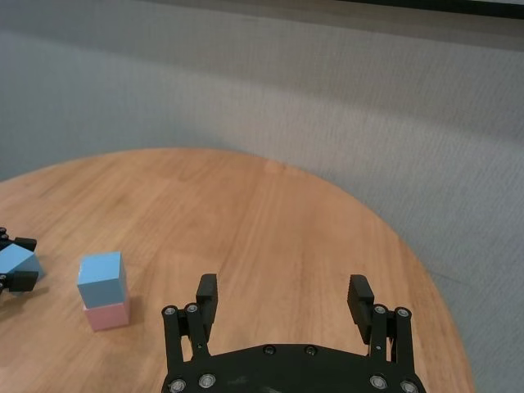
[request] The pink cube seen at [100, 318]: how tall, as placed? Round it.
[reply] 3 cm
